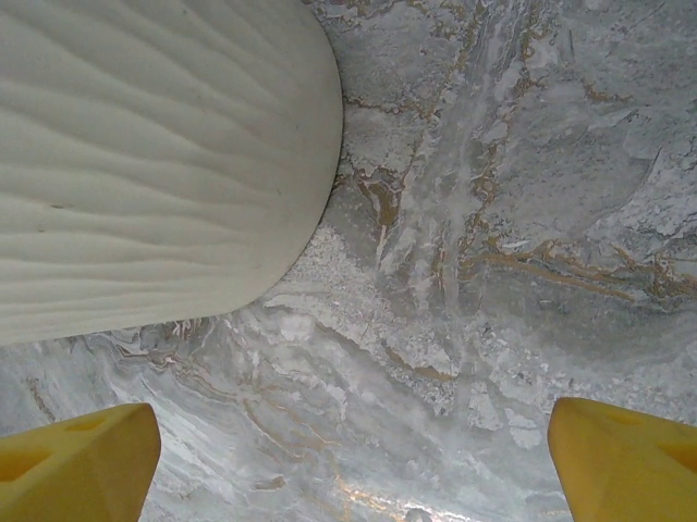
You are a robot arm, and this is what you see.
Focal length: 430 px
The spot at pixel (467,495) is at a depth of 18.1cm.
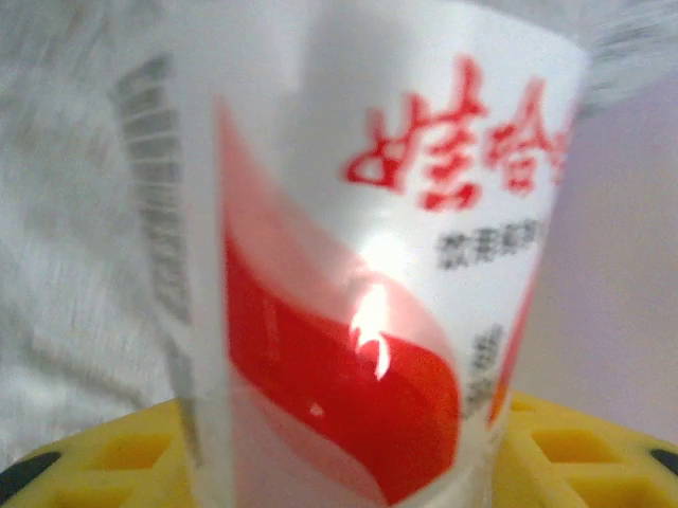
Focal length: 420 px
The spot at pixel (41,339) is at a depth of 26.4cm.
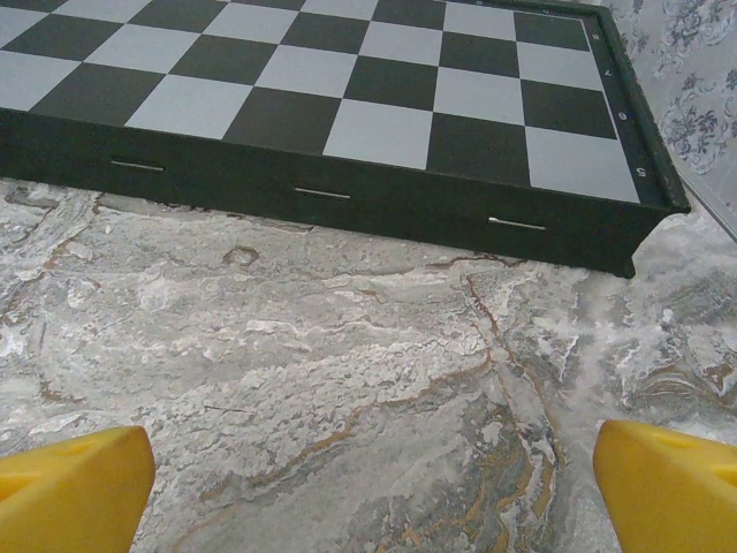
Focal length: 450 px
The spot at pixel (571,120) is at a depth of 19.7cm.
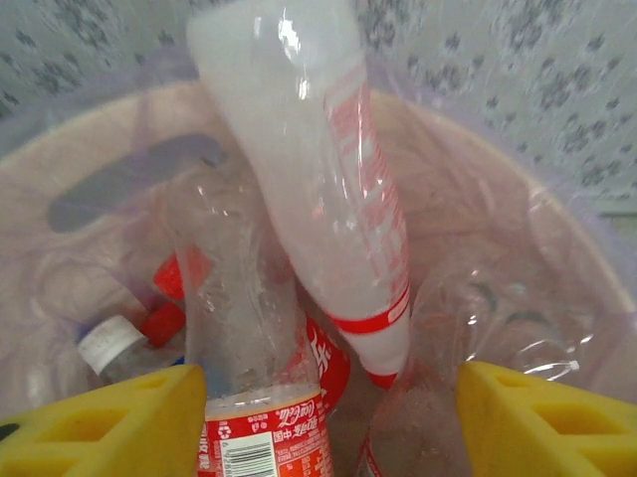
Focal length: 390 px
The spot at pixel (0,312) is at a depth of 17.8cm.
